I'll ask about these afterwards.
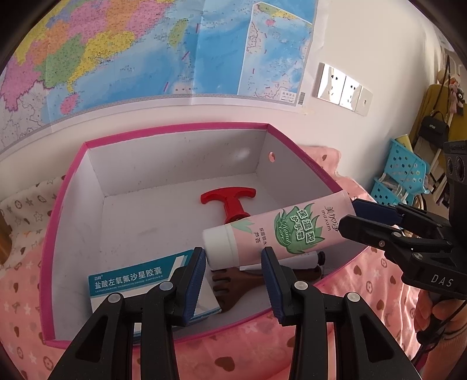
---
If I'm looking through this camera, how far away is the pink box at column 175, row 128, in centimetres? About 22.6 centimetres.
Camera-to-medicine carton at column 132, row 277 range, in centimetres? The medicine carton at column 132, row 277 sits about 13.4 centimetres away.
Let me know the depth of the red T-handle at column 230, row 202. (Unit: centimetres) The camera is 25.2 centimetres from the red T-handle at column 230, row 202.
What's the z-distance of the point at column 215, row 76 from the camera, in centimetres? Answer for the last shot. Depth: 22.1 centimetres.
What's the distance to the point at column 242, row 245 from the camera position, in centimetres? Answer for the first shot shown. 12.0 centimetres, roughly.
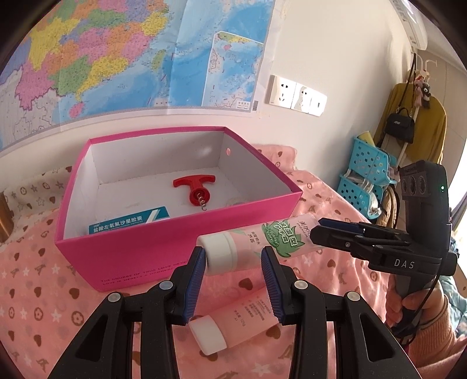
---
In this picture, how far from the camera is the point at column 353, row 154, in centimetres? 73.1 centimetres or so.
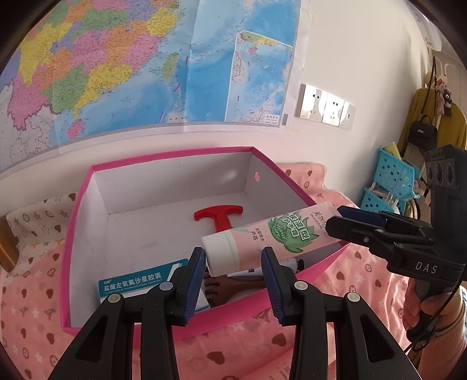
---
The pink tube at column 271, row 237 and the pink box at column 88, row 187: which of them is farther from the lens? It's the pink box.
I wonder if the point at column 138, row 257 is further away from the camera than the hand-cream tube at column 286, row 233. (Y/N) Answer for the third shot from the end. Y.
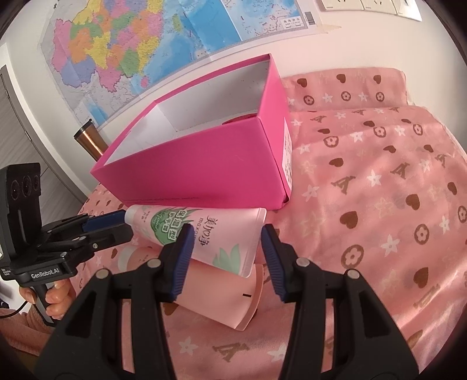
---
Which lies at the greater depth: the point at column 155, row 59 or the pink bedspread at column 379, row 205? I'd go with the point at column 155, row 59.
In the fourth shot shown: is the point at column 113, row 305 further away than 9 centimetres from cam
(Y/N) N.
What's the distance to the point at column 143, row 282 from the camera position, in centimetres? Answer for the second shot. It's 19.2 centimetres away.
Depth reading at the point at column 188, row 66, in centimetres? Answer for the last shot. 33.5 centimetres or so.
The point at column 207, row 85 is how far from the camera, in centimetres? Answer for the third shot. Around 25.2 centimetres.
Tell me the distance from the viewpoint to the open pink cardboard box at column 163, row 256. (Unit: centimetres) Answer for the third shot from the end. Depth: 17.5 centimetres.
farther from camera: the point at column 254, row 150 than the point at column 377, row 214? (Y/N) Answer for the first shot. Y.
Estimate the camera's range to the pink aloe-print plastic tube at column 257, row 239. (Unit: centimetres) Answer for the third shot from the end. Roughly 14.1 centimetres.
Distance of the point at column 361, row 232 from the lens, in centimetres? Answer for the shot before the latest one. About 11.5 centimetres.
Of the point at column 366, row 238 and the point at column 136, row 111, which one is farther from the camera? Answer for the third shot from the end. The point at column 136, row 111, I'd say.
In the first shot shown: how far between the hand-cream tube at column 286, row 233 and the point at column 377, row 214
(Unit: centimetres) Looks like 10.1 centimetres.
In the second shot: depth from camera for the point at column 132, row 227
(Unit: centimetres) 13.1 centimetres.
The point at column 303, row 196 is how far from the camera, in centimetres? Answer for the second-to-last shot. About 23.6 centimetres.
